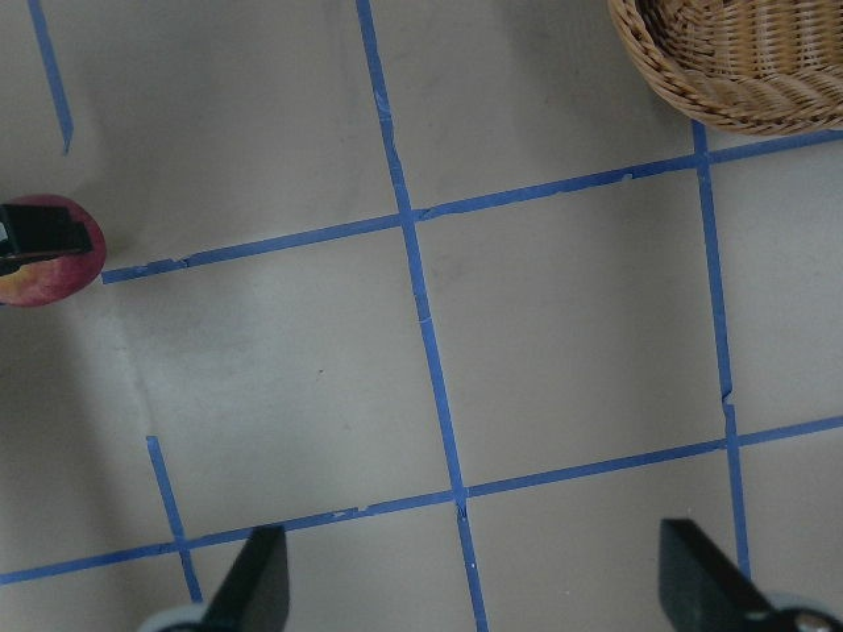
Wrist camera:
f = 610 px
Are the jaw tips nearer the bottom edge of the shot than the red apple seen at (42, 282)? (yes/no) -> yes
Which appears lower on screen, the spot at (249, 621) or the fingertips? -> the spot at (249, 621)
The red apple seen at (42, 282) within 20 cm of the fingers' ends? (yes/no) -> no
